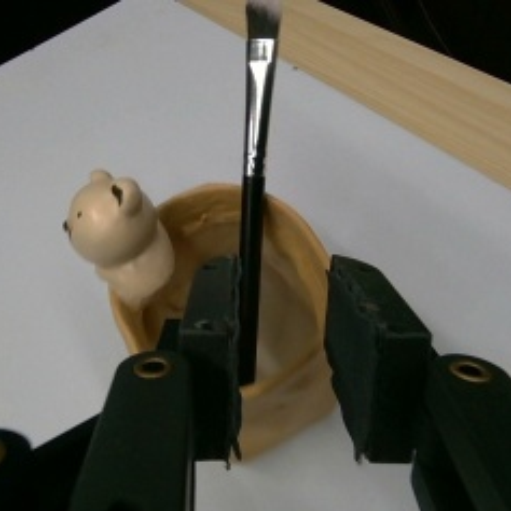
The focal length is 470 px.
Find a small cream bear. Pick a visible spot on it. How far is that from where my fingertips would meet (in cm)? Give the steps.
Where the fingertips would meet: at (273, 286), depth ≈ 11.2 cm
Small cream bear: at (115, 229), depth ≈ 13.0 cm
Ahead = object depth − fingertip depth = 13.0 − 11.2 = 1.8 cm
Right of the fingertips ≈ -4.2 cm
Down from the fingertips ≈ -1.5 cm
Total distance = √(ahead² + right² + down²) = √(1.8² + (-4.2)² + (-1.5)²) = 4.8 cm
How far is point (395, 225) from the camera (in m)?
0.234
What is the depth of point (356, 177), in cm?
25.6
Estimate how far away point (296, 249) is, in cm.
15.8
